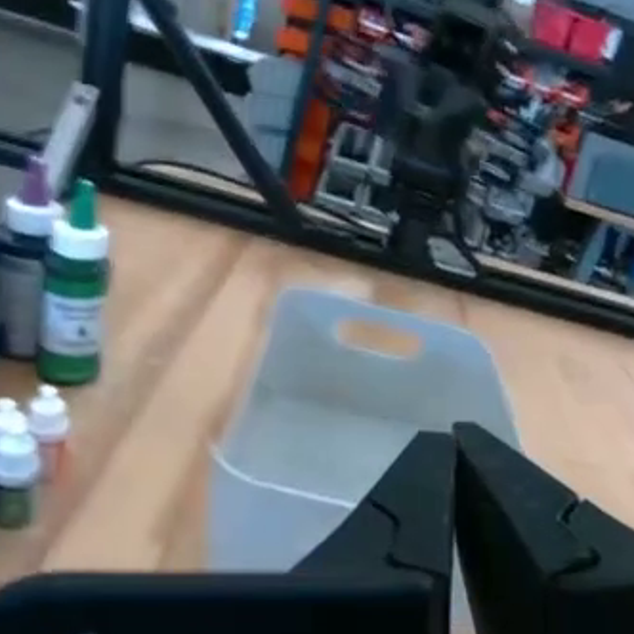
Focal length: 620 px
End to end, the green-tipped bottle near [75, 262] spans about 0.120 metres.
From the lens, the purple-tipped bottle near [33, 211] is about 0.340 metres away.
